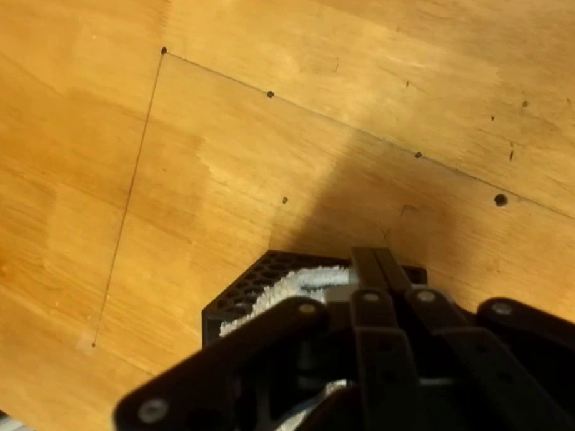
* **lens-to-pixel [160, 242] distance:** 17.0 in
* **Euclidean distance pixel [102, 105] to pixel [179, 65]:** 3.4 in
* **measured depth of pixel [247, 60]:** 14.6 in
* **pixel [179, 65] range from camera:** 15.3 in
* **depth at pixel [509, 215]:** 13.4 in
